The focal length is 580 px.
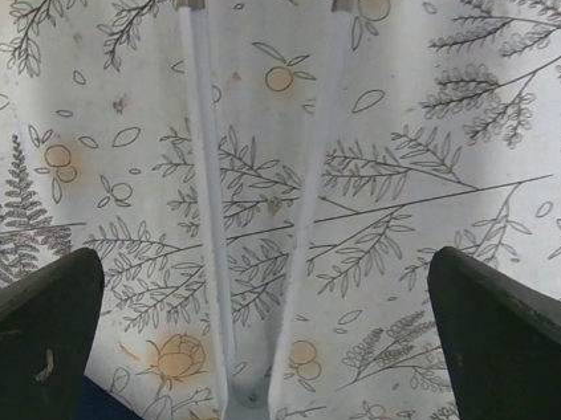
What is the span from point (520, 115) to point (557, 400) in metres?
0.12

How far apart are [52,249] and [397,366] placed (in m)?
0.13

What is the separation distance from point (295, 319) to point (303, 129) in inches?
2.69

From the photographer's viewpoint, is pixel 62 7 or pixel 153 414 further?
pixel 153 414

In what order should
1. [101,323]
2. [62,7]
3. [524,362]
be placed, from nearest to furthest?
[524,362] → [62,7] → [101,323]

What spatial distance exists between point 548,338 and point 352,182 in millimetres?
110

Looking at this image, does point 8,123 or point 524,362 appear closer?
point 524,362

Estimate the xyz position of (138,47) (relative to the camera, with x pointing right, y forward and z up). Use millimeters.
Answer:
(-45, 181, 52)

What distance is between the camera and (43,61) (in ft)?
0.60

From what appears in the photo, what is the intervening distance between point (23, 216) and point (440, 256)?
0.14 m

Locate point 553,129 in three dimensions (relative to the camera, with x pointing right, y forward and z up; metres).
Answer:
(0.088, 0.186, 0.026)

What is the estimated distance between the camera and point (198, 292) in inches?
8.02

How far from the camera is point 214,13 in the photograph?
0.18 meters

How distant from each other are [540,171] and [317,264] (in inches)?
3.15

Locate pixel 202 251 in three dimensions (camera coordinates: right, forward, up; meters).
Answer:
(-0.027, 0.200, -0.014)

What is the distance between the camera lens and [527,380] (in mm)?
95

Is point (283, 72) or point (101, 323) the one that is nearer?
point (283, 72)

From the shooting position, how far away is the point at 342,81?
0.18 meters

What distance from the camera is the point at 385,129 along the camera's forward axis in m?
0.19

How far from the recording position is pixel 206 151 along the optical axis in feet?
0.62

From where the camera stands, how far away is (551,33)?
7.01 inches

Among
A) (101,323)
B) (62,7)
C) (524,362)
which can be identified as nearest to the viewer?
(524,362)

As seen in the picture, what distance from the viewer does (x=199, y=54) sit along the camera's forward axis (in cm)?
18.1
